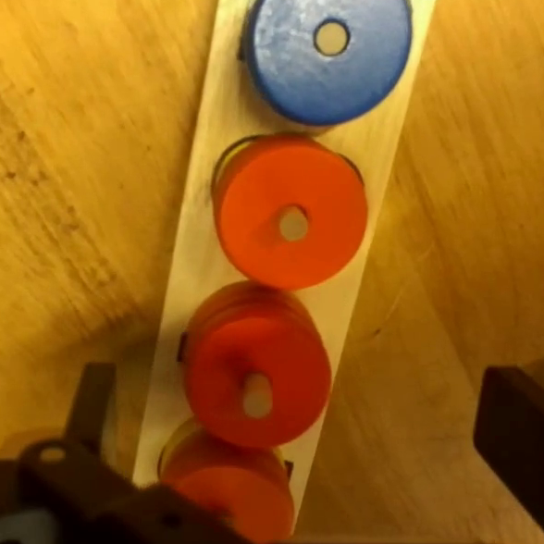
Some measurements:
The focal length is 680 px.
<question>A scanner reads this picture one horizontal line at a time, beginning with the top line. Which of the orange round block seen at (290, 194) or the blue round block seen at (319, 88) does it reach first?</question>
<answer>the blue round block</answer>
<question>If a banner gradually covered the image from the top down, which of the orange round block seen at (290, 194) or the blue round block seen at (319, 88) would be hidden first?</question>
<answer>the blue round block</answer>
